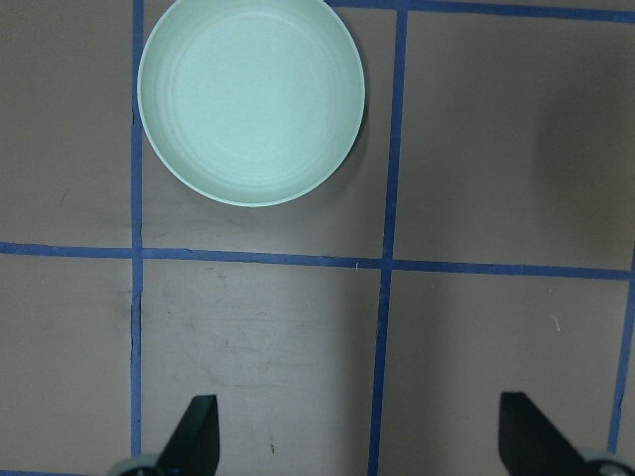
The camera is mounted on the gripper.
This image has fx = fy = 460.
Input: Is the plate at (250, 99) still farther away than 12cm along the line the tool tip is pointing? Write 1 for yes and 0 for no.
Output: 1
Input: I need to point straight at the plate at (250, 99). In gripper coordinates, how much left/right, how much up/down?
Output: left 7.7cm, then up 15.9cm
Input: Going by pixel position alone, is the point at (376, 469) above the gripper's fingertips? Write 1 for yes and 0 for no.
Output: 0
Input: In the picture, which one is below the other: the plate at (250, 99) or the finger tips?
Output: the finger tips
